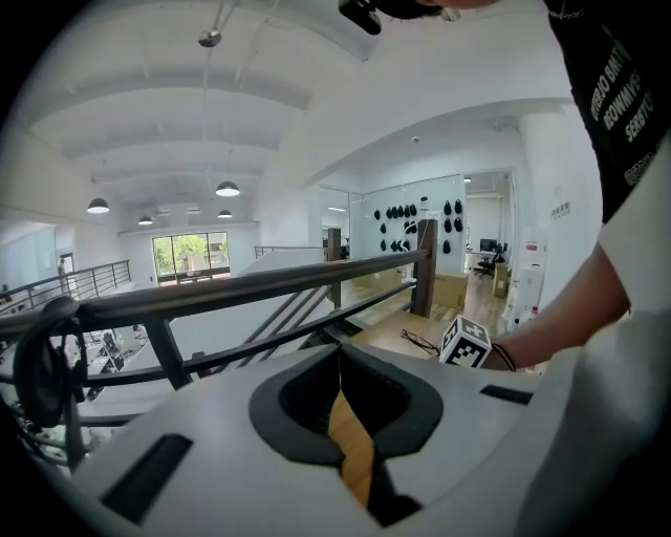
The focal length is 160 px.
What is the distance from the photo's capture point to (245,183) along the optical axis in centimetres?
452.0

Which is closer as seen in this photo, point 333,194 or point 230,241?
point 333,194

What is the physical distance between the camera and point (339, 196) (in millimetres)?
3980

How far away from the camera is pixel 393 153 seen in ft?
9.482

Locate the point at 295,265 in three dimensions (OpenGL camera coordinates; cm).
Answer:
(-57.1, 1.9, -206.8)

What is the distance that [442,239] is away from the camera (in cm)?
265.6

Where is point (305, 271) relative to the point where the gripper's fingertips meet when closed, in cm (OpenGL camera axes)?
(-11.3, 4.1, -39.9)

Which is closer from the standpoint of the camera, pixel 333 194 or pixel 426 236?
pixel 426 236

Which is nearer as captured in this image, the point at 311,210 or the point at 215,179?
the point at 311,210

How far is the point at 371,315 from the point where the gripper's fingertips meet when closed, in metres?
2.307

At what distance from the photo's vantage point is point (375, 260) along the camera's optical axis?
2.411 feet

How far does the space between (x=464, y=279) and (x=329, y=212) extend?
11.164ft

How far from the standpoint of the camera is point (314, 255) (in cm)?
224.1

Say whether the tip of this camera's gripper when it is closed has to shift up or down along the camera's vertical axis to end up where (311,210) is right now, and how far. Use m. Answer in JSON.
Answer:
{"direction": "up", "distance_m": 1.216}

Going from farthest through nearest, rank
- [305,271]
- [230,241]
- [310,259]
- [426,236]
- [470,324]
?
1. [230,241]
2. [310,259]
3. [426,236]
4. [305,271]
5. [470,324]

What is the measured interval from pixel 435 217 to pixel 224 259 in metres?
6.558

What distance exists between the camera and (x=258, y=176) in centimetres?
423.3

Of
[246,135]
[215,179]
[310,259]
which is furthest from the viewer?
[215,179]

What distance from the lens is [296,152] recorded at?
261.2cm

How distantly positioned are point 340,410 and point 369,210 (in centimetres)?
410.5

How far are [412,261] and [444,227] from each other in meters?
2.263

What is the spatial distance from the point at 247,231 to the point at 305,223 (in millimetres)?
3582

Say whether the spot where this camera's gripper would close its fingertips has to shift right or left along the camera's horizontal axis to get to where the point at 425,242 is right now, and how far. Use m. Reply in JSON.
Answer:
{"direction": "right", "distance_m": 0.728}

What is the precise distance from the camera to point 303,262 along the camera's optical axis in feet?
7.030

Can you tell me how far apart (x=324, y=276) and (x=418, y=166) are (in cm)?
345.9

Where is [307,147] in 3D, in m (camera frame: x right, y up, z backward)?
(-0.514, 2.046, -2.291)

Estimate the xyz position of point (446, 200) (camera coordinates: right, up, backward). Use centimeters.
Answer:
(201.4, 124.0, -248.4)
